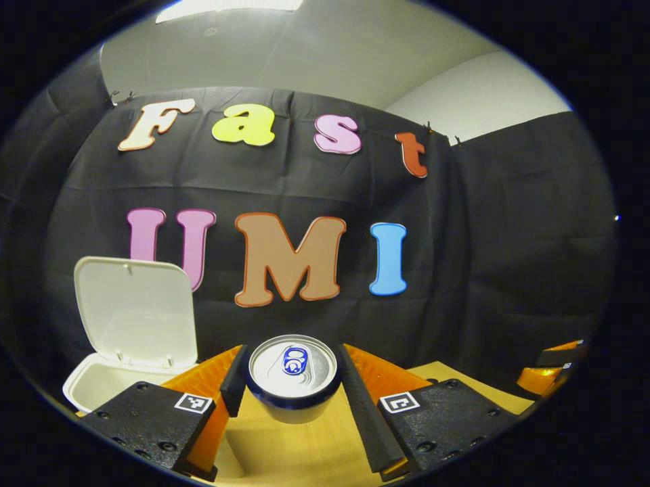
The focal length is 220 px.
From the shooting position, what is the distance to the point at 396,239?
69.1cm

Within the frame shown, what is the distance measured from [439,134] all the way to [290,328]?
1.127 meters

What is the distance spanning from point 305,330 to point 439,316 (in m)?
0.478

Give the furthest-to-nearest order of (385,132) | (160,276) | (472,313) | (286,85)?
(286,85), (385,132), (472,313), (160,276)

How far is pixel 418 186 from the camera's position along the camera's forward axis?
73.8 cm

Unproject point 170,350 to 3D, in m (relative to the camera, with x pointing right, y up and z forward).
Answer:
(-0.214, -0.176, 0.208)

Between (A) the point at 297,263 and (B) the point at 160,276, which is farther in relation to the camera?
(A) the point at 297,263

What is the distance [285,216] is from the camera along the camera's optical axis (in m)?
0.585

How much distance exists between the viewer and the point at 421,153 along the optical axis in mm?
772

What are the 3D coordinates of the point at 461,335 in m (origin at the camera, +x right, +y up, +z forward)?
(0.527, -0.382, 0.610)

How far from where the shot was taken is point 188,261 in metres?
0.490

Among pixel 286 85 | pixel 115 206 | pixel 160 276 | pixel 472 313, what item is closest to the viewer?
pixel 160 276

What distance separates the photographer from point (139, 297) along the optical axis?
0.617ft

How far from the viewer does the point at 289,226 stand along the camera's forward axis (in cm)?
58.7

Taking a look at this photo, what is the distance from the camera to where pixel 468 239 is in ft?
2.273

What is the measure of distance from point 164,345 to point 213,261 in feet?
1.111

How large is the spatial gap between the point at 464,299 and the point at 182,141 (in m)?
1.157

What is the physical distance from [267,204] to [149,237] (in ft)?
1.205

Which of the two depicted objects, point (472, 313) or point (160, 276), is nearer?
point (160, 276)

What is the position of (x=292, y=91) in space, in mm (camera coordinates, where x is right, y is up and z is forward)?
(-105, 718, 667)

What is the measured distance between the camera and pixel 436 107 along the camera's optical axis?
99.7cm

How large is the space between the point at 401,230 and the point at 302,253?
348 mm
